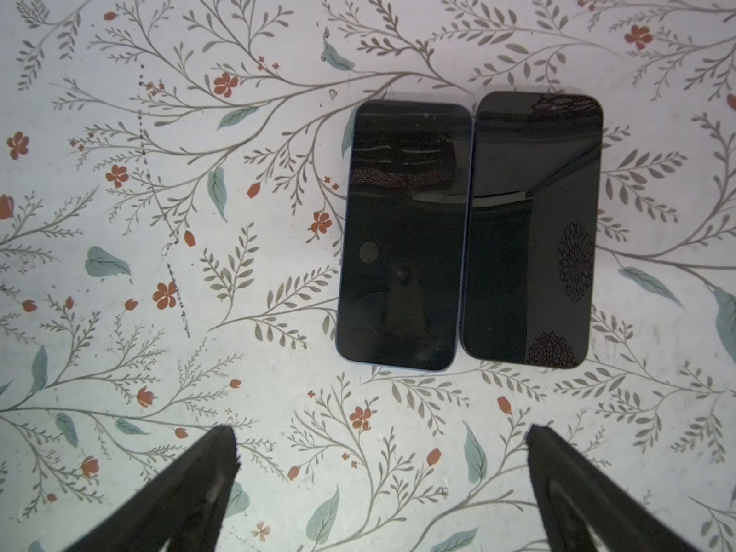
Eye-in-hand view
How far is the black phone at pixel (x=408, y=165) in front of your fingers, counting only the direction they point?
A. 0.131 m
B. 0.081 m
A
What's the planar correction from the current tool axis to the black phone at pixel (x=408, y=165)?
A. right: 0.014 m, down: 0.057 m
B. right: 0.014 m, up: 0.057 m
B
